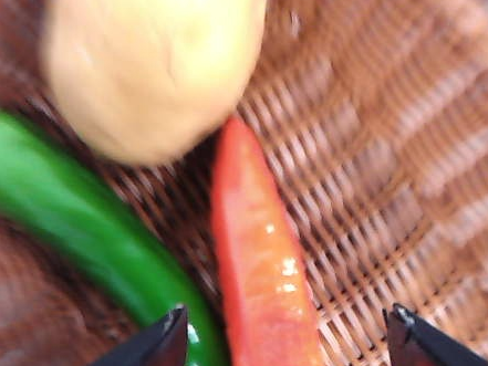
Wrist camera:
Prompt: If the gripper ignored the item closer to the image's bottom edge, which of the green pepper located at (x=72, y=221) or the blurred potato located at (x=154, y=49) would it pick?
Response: the blurred potato

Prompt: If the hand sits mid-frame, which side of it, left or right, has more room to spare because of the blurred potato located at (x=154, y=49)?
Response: right

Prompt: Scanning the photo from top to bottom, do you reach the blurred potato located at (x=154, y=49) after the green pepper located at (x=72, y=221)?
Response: no

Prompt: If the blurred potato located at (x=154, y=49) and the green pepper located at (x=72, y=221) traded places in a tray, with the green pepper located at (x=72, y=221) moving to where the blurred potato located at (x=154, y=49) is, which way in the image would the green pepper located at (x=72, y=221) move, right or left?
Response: right

